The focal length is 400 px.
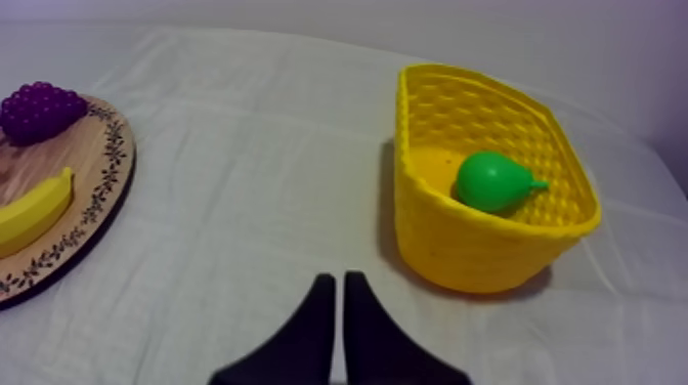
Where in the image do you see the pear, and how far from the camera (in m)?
(495,181), 0.364 m

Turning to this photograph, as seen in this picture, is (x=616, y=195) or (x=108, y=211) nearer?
(x=108, y=211)

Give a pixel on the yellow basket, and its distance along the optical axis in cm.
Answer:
(472,251), 26.9 cm

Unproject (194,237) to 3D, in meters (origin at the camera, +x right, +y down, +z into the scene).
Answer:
(-0.132, 0.035, 0.306)

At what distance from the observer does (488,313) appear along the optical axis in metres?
0.310

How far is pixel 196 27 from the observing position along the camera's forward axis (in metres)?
0.573

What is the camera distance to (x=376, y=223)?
358mm

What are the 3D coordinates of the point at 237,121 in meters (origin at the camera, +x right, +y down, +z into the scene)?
(-0.131, -0.080, 0.421)

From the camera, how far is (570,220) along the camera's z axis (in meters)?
0.321

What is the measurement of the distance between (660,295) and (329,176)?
1.370ft

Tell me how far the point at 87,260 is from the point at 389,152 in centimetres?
32.1

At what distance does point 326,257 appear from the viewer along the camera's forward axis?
0.321m

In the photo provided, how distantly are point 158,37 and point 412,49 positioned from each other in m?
0.403

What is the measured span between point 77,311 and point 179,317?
83 mm

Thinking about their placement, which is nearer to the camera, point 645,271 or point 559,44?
point 645,271

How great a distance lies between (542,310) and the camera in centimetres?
32.2

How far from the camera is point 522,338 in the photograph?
29.9 cm

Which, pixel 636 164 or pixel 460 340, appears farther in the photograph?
pixel 636 164

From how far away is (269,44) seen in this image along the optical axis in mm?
564
